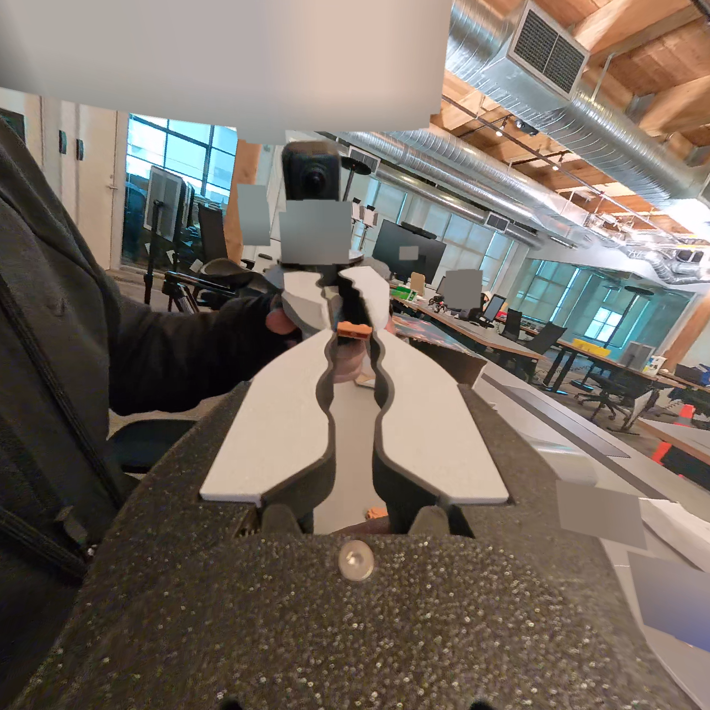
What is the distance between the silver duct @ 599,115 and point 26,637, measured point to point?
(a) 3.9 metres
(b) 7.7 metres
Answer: a
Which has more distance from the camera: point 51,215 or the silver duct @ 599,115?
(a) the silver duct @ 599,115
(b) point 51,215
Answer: a
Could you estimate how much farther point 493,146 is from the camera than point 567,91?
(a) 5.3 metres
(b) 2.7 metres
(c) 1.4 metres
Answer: b
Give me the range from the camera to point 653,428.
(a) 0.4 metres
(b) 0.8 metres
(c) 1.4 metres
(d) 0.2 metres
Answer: c
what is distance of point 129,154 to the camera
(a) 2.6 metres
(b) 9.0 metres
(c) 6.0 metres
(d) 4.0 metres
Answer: d
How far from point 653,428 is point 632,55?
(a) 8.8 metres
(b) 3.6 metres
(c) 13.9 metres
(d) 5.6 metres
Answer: b
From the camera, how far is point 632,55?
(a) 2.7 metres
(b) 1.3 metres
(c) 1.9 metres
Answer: a
